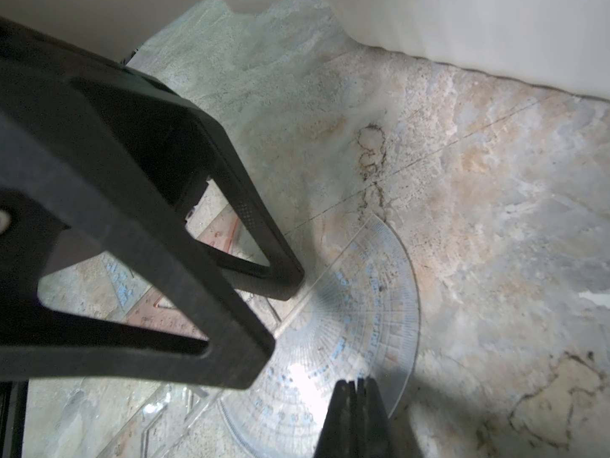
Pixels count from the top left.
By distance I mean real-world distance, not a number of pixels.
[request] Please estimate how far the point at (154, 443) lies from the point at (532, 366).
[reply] Roughly 16.0 cm in a straight line.
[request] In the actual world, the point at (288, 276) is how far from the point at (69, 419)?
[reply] Roughly 17.4 cm.
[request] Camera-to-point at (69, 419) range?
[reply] The camera is 19.7 cm from the point at (69, 419).
